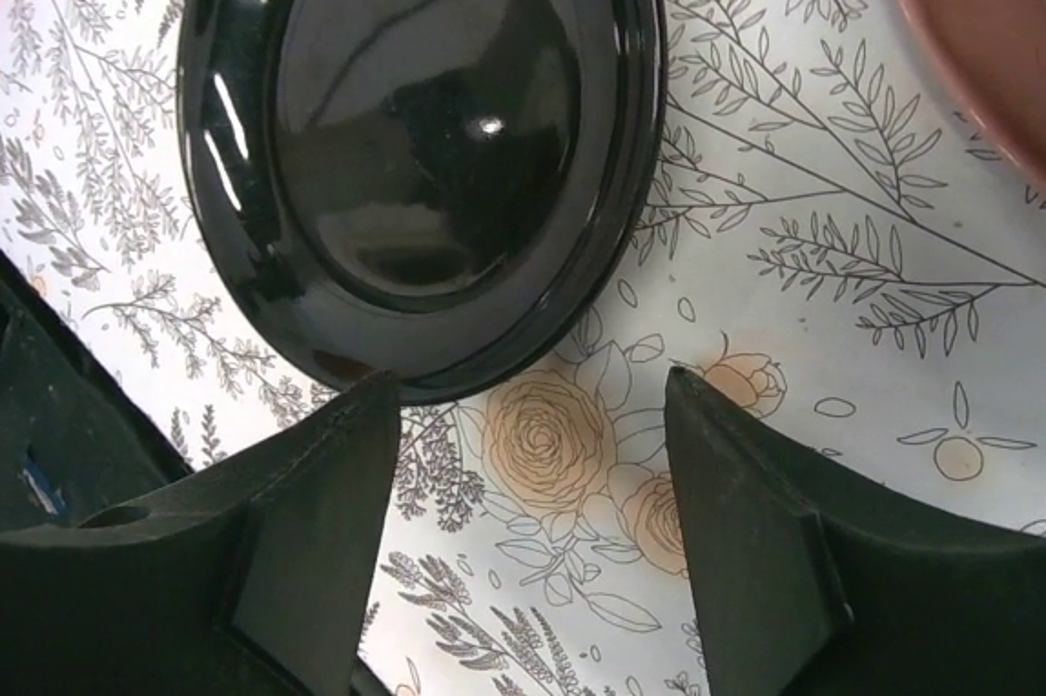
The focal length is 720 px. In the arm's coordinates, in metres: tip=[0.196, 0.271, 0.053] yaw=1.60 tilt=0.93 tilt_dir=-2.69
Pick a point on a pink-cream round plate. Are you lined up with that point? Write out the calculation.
Pink-cream round plate: pixel (1004, 55)
Going straight down, the gripper lands at: (607, 364)
Offset right in the image ≈ 0.083 m
Offset up in the image ≈ 0.064 m
Image right, in the arm's axes = (cos(yaw), sin(yaw)) = (cos(1.60), sin(1.60)) = (-0.029, 1.000)
Image up, in the arm's axes = (-sin(yaw), cos(yaw)) = (-1.000, -0.029)
Move = offset right · image right + offset up · image up = 0.083 · (-0.029, 1.000) + 0.064 · (-1.000, -0.029) = (-0.066, 0.081) m
Target = tip + move = (0.196, 0.271) + (-0.066, 0.081) = (0.130, 0.352) m
Distance to move = √((-0.066)² + 0.081²) = 0.104 m
Lined up (within 0.02 m)? 0.104 ≥ 0.02, so no
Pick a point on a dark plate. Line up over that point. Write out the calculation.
Dark plate: pixel (421, 61)
Going straight down, the gripper lands at: (607, 364)
Offset right in the image ≈ -0.038 m
Offset up in the image ≈ 0.075 m
Image right, in the arm's axes = (cos(yaw), sin(yaw)) = (cos(1.60), sin(1.60)) = (-0.029, 1.000)
Image up, in the arm's axes = (-sin(yaw), cos(yaw)) = (-1.000, -0.029)
Move = offset right · image right + offset up · image up = -0.038 · (-0.029, 1.000) + 0.075 · (-1.000, -0.029) = (-0.074, -0.040) m
Target = tip + move = (0.196, 0.271) + (-0.074, -0.040) = (0.122, 0.231) m
Distance to move = √((-0.074)² + (-0.040)²) = 0.084 m
Lined up before the move (within 0.02 m)? 0.084 ≥ 0.02, so no
